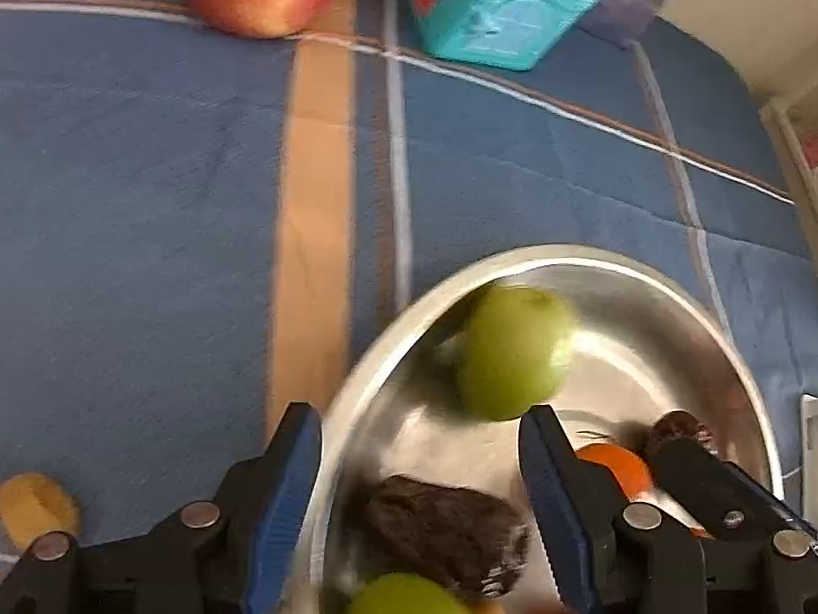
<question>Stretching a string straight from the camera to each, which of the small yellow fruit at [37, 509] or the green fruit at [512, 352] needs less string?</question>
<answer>the small yellow fruit</answer>
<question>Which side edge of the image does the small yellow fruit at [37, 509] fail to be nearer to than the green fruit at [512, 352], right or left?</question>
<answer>right</answer>
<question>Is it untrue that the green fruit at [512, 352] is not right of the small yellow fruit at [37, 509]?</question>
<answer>yes</answer>
